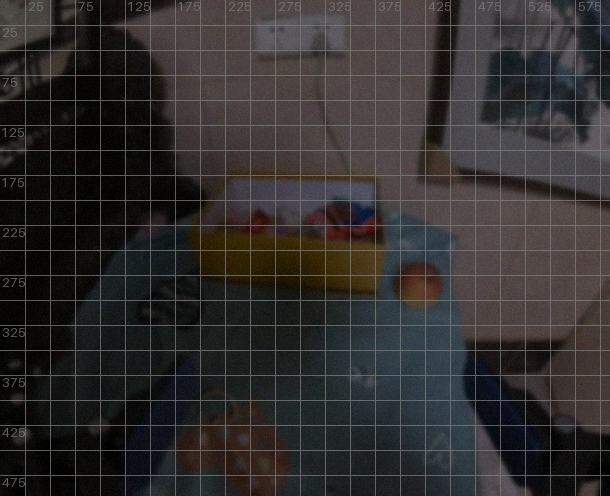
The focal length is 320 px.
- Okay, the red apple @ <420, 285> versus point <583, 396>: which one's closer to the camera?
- The red apple @ <420, 285> is in front.
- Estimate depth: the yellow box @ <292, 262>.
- 20.6 inches.
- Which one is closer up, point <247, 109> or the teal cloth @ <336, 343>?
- The teal cloth @ <336, 343>, by the look of it.
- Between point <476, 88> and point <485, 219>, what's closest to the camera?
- The nearer one is point <476, 88>.
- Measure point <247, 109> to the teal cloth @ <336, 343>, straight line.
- The distance is about 19.8 inches.
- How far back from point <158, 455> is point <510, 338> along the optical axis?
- Close to 36.0 inches.
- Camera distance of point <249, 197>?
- I'd say 28.5 inches.
